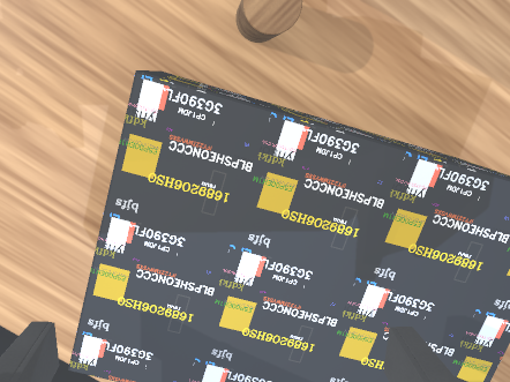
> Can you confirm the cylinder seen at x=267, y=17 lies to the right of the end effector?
yes
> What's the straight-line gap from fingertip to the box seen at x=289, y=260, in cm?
4.8 centimeters from the fingertips.
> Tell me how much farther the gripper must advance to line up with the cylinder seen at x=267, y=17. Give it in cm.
8.2 centimeters along the approach axis.
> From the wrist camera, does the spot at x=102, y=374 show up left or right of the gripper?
The answer is left.
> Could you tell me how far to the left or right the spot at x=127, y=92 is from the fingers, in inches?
From here, 2.0 inches left.
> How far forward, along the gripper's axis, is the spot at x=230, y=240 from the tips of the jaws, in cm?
Around 3.7 centimeters to go.
